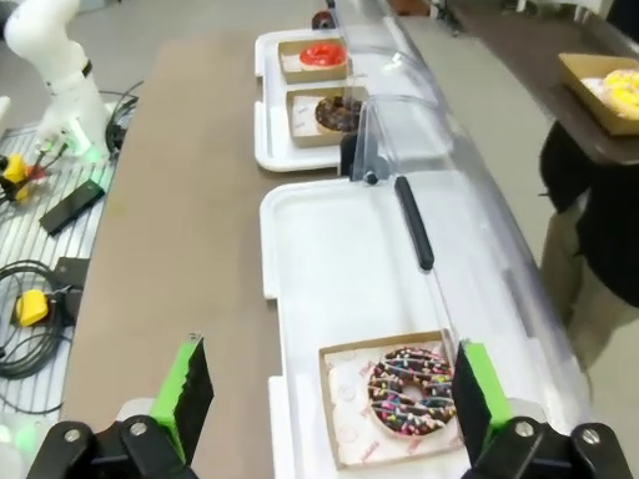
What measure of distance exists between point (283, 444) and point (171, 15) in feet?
11.384

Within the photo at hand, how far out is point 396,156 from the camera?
0.647 m

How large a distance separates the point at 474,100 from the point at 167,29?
217.8 cm

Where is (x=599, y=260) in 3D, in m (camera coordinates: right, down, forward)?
(0.442, 0.035, 0.620)

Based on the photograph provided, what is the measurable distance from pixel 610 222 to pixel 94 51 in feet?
10.836

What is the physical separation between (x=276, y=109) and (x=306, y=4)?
9.045 feet

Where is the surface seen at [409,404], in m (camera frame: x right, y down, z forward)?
(0.088, 0.161, 0.415)

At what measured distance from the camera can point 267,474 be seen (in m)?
0.414

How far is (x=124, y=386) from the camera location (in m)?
0.471

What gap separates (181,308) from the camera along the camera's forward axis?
538 millimetres

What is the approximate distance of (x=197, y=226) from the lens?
622 mm

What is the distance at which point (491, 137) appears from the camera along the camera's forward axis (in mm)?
2078

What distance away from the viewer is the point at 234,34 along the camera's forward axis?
39.23 inches

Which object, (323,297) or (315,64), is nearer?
(323,297)

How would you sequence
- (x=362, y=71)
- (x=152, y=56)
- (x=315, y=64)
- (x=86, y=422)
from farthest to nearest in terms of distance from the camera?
(x=152, y=56) → (x=315, y=64) → (x=362, y=71) → (x=86, y=422)

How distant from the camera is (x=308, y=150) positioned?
70.3 cm

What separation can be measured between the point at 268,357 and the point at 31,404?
1.436 feet

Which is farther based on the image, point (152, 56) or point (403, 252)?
point (152, 56)

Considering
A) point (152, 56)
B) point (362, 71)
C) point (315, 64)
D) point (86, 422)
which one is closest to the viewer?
point (86, 422)

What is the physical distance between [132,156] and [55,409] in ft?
1.444

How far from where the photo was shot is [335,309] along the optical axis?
52.6 cm

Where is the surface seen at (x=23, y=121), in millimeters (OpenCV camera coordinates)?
(-1870, -733, 2363)

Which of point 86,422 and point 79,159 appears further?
point 79,159
